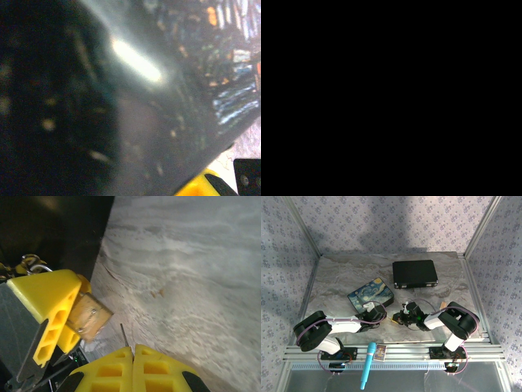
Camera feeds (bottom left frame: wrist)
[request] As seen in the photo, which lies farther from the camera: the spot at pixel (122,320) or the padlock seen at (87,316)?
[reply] the spot at pixel (122,320)
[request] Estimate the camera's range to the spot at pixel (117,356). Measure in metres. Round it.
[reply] 0.08 m
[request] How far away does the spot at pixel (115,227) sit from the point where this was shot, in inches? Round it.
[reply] 4 in
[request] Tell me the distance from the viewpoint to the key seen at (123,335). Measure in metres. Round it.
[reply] 0.14 m
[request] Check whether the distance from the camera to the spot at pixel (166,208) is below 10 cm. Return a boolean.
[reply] true
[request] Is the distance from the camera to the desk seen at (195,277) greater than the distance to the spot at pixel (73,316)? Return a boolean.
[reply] false
